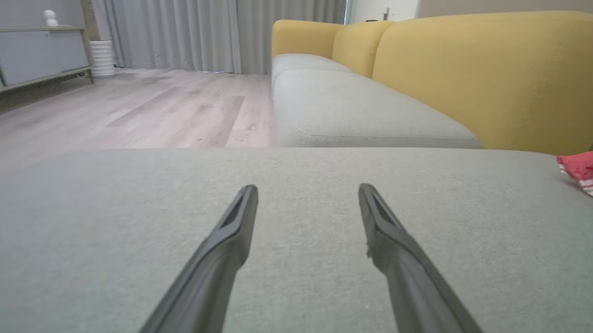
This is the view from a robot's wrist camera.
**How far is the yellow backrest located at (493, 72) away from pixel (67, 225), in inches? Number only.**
38.0

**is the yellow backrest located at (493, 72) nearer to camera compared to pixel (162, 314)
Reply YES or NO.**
NO

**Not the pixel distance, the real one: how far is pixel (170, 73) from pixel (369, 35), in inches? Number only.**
97.4

